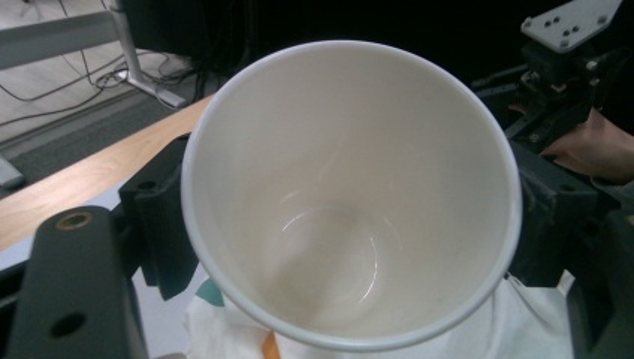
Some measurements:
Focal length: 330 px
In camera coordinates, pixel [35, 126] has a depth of 145.0 cm.
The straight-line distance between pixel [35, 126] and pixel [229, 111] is 185.8 cm.
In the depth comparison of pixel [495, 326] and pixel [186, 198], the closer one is pixel [186, 198].
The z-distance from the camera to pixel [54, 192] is 40.4 cm.
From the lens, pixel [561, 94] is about 28.6 cm away.
